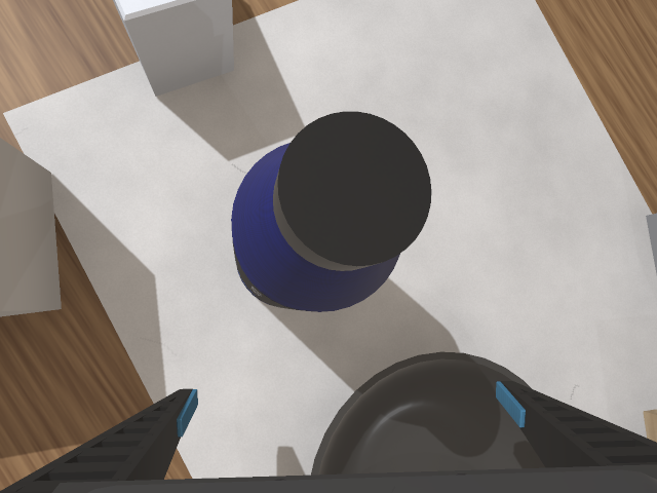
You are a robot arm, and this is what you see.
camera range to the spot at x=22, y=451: 18.8 centimeters
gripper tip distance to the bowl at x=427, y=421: 8.8 centimeters
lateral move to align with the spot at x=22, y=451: 13.1 centimeters to the left
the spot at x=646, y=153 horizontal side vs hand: right
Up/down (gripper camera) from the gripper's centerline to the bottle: up
